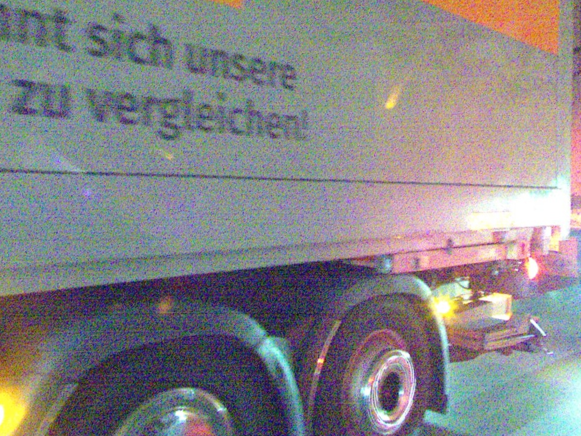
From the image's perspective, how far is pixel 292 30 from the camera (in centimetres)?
234

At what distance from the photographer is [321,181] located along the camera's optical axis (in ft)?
8.29

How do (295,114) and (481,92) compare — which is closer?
(295,114)

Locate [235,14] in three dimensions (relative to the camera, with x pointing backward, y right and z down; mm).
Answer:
(-2116, -209, -727)

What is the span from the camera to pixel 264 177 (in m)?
2.25

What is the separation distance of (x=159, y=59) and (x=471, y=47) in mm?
2172

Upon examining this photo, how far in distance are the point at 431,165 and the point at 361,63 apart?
2.39 ft

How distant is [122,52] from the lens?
175 centimetres

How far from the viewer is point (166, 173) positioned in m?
1.85

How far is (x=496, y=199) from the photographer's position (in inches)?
143

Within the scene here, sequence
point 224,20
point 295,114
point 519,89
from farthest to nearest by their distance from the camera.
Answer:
point 519,89
point 295,114
point 224,20

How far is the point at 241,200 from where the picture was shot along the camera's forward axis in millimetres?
2171

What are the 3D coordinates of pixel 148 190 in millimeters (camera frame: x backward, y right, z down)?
(-1801, -450, -85)

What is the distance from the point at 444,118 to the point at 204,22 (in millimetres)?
1683

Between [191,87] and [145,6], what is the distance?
297 millimetres

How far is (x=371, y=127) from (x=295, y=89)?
20.1 inches

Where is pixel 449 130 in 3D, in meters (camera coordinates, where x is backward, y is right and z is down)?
(-3.23, 0.86, -0.46)

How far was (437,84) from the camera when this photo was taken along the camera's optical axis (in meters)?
3.13

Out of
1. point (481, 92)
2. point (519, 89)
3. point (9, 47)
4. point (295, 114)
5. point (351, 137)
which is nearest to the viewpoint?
point (9, 47)

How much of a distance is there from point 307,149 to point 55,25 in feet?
3.60

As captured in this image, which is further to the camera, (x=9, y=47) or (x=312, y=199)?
(x=312, y=199)

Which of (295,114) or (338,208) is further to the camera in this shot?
(338,208)

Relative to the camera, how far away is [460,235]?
137 inches
